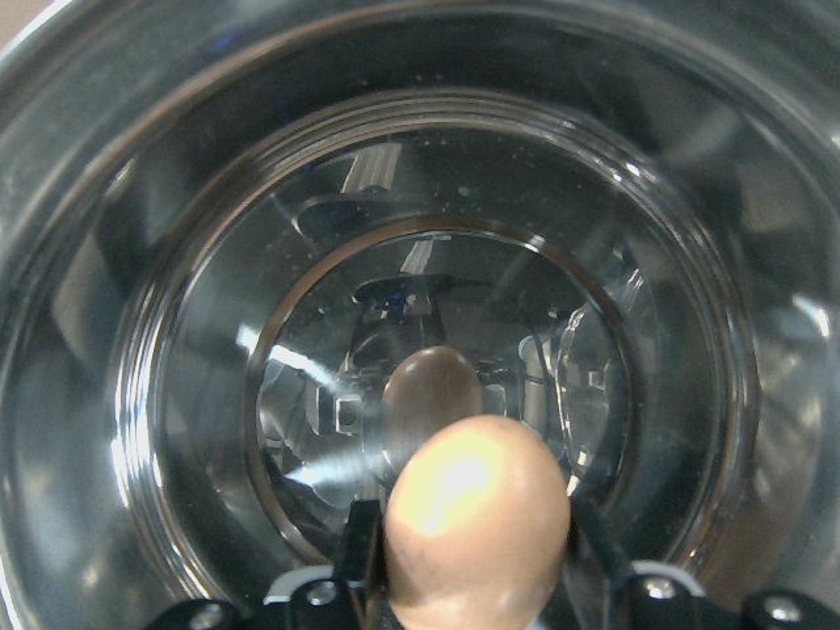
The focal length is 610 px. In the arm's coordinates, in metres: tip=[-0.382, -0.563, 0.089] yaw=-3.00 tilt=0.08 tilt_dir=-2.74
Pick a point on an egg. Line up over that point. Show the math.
Egg: pixel (477, 512)
Going straight down, the gripper lands at: (470, 534)
Offset right in the picture: about -0.002 m
Offset up in the picture: about 0.019 m
Picture right, in the arm's axes = (cos(yaw), sin(yaw)) = (cos(-3.00), sin(-3.00)) = (-0.990, -0.141)
Picture up, in the arm's axes = (-sin(yaw), cos(yaw)) = (0.141, -0.990)
Move = offset right * picture right + offset up * picture up = -0.002 * (-0.990, -0.141) + 0.019 * (0.141, -0.990) = (0.005, -0.019) m
Goal = tip + move = (-0.382, -0.563) + (0.005, -0.019) = (-0.377, -0.582) m
Length of the move = sqrt(0.005^2 + (-0.019)^2) = 0.01965 m
Lined up before moving (within 0.02 m)? 0.01965 < 0.02, so yes
